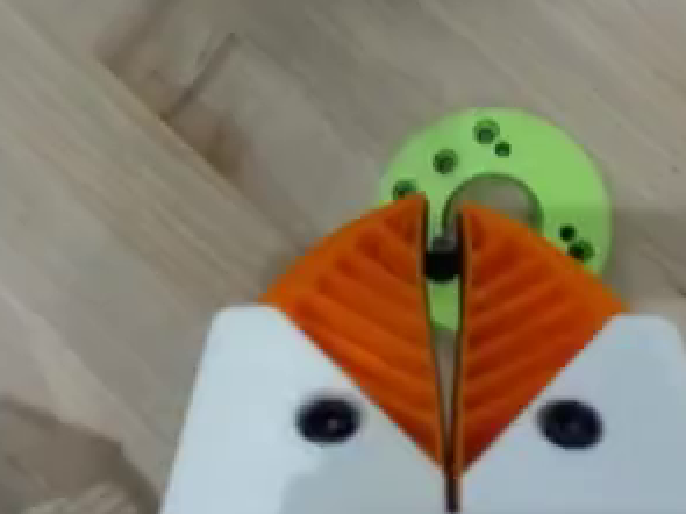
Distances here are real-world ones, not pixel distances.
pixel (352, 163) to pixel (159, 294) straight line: 93 mm
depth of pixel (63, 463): 356 mm
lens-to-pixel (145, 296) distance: 350 mm
